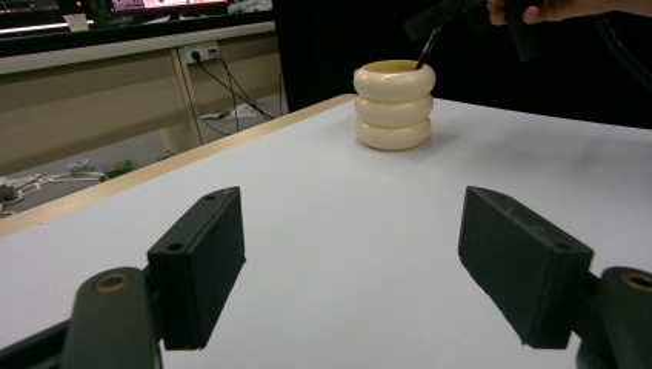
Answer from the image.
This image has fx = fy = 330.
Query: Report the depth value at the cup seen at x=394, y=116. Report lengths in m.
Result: 0.410m or so.
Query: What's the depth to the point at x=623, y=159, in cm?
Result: Roughly 38.4cm.
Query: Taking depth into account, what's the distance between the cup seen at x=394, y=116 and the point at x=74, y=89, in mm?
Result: Roughly 1503mm.
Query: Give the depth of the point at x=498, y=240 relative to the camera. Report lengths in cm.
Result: Roughly 8.6cm from the viewpoint.
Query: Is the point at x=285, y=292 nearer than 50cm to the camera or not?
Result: yes
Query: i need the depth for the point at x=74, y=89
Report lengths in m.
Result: Its depth is about 1.364m.
